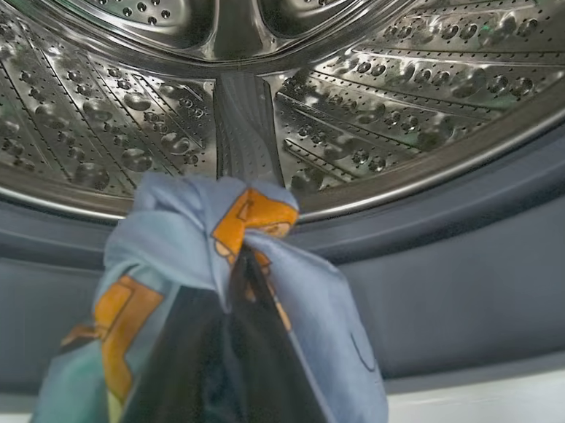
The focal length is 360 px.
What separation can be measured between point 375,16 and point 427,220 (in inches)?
10.94

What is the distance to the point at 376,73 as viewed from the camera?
13.78 inches

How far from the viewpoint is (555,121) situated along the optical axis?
15.8cm

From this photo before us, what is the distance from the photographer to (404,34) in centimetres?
34.6

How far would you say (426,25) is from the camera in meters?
0.33

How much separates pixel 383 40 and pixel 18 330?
1.223 feet

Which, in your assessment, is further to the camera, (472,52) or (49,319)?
(472,52)

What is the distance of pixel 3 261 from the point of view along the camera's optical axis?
5.04 inches

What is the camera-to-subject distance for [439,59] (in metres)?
0.32

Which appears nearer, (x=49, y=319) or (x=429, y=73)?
(x=49, y=319)

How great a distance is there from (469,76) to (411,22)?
0.09m

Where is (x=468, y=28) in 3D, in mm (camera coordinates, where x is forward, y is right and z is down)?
(304, 153, -152)

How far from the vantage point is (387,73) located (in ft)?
1.12

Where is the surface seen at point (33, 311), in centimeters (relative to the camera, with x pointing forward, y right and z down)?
(12.4, -9.3, 3.8)

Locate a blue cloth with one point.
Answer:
[174,233]

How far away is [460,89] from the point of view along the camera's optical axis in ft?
0.98

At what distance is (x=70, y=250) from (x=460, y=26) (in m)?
0.34
